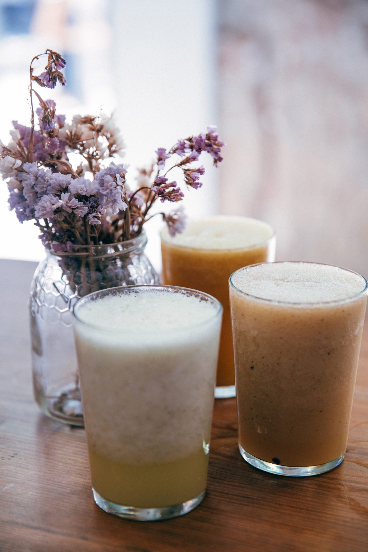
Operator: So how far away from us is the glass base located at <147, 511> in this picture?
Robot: Estimated at 49.3 cm.
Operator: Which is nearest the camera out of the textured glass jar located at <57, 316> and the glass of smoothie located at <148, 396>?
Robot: The glass of smoothie is in front.
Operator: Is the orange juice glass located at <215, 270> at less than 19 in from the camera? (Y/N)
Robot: N
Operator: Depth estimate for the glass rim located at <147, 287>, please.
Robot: Somewhere near 53.7 cm.
